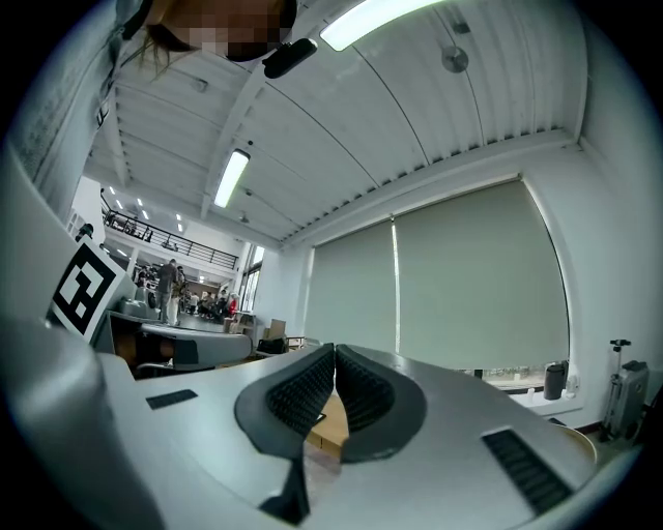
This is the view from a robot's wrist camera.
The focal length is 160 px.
Q: Verify: the spot at pixel [359, 344] has smaller depth from the camera than the spot at pixel [267, 252].
A: Yep
Q: Along the viewing direction, how far away is the spot at pixel [318, 195]?
A: About 2.5 meters
Q: depth from camera for the spot at pixel [373, 291]
A: About 2.1 meters
Q: Where along the depth axis is the spot at pixel [420, 234], counting from the camera?
A: About 1.9 meters
Q: Depth of the spot at pixel [415, 261] from the viewer?
A: About 1.8 meters
